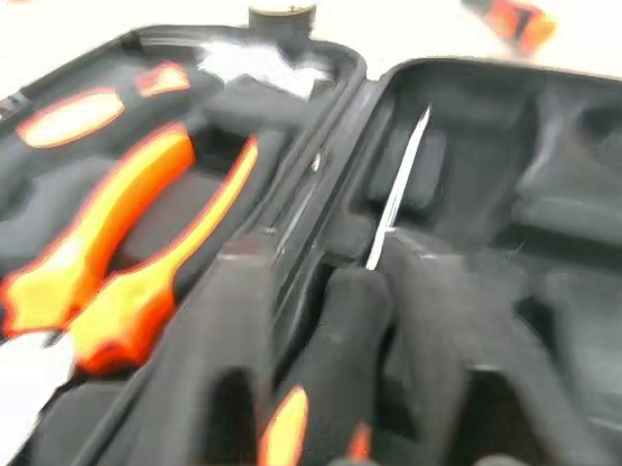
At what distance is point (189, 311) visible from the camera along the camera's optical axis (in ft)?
0.23

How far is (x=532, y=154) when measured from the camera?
0.530 feet

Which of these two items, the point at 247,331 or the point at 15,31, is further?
the point at 15,31

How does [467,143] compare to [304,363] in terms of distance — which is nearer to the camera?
[304,363]

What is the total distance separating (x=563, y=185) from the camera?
0.15m

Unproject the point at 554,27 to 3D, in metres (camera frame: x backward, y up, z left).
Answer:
(-0.265, 0.124, -0.146)

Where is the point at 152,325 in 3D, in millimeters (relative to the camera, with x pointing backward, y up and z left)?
(-114, -24, 41)

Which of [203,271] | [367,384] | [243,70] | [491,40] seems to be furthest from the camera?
[491,40]

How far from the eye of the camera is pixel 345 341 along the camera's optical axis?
0.10 meters

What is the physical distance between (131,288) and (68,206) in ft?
0.16

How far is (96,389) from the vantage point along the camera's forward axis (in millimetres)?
101

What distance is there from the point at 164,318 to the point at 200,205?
0.05 meters

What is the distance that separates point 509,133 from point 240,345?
0.529 ft

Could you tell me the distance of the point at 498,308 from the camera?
0.07 meters

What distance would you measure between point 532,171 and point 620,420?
0.08 m

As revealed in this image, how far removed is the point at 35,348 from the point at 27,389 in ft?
0.03

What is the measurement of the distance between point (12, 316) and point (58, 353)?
0.02 metres

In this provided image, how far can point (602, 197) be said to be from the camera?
14.2 cm

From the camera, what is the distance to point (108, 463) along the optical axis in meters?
0.08

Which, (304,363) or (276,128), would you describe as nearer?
(304,363)

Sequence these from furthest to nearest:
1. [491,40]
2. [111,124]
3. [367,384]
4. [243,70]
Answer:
[491,40]
[243,70]
[111,124]
[367,384]

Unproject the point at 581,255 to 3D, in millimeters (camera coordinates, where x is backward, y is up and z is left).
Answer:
(-138, -7, -83)

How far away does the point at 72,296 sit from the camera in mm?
115
